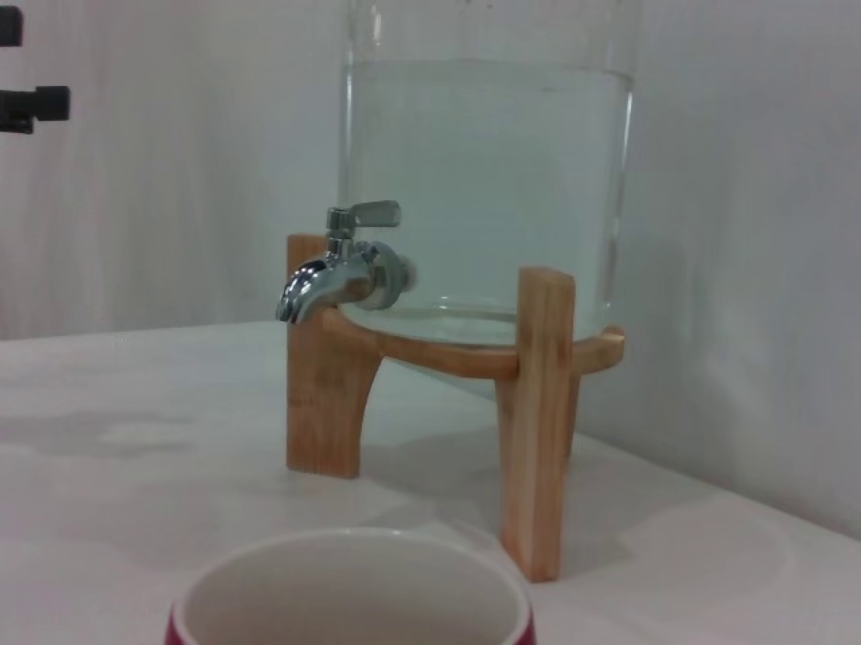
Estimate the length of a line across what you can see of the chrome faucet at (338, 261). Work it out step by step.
True size ≈ 4.3 cm
Endpoints: (330, 210), (345, 302)
Apparent size = √((345 − 330)² + (302 − 210)²) = 93 px
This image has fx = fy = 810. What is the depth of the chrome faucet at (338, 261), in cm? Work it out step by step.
Depth = focal length × true size / apparent size = 810 × 4.3 / 93 = 37.5 cm
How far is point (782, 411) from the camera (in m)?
0.479
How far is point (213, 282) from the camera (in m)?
1.067
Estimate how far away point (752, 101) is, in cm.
47.6
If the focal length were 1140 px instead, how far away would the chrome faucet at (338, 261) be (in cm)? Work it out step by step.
Depth = focal length × true size / apparent size = 1140 × 4.3 / 93 = 52.7 cm
